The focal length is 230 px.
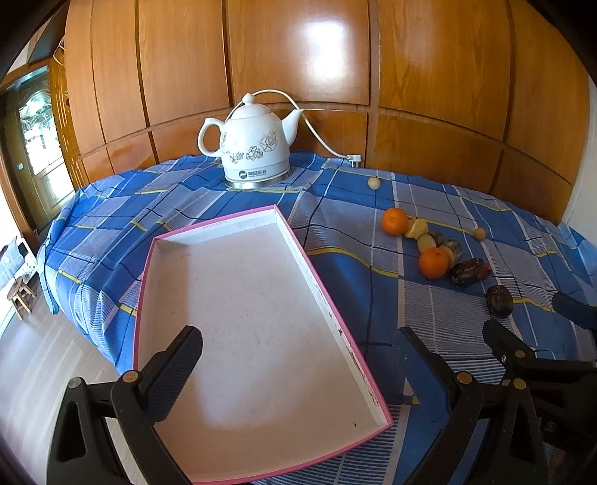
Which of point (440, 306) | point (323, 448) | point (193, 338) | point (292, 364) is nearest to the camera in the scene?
point (193, 338)

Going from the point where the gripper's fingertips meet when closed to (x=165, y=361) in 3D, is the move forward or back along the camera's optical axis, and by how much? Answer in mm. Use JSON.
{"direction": "back", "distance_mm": 59}

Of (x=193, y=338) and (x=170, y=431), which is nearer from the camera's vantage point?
(x=193, y=338)

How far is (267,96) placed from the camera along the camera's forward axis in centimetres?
49.1

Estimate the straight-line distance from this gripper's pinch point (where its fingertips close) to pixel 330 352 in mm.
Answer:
80

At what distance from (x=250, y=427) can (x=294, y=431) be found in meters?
0.034

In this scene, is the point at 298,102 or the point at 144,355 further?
the point at 298,102

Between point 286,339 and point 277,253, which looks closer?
point 286,339

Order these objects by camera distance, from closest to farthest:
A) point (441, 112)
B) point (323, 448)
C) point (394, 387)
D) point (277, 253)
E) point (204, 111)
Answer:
1. point (323, 448)
2. point (394, 387)
3. point (277, 253)
4. point (441, 112)
5. point (204, 111)

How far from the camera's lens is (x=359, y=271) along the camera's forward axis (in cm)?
24.5

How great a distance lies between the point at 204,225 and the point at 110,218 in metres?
0.372

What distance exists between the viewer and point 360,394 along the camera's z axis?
0.157m

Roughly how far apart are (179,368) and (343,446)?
11.9cm

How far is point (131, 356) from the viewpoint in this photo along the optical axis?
19.1cm

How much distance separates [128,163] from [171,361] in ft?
3.551

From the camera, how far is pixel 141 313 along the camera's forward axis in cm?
19.7

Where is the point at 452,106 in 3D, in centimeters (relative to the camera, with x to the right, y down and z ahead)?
(38.1, -37.6, 36.5)

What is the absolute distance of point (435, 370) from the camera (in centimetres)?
6.5

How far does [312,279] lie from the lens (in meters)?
0.227

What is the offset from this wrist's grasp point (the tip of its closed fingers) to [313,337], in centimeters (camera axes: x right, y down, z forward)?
(1.6, 3.6, 7.1)

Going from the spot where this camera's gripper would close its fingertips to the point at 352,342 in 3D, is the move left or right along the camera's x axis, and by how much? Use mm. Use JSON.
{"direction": "right", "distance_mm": 44}

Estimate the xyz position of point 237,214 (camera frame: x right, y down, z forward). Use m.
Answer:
(-0.083, -0.064, 0.311)

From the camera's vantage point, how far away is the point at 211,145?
64.1 centimetres

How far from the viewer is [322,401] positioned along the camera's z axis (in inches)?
6.15

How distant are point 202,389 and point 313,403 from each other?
95 mm

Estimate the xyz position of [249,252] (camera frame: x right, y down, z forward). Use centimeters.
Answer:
(-6.0, -0.9, 29.1)

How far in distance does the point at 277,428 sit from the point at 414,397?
0.110 meters
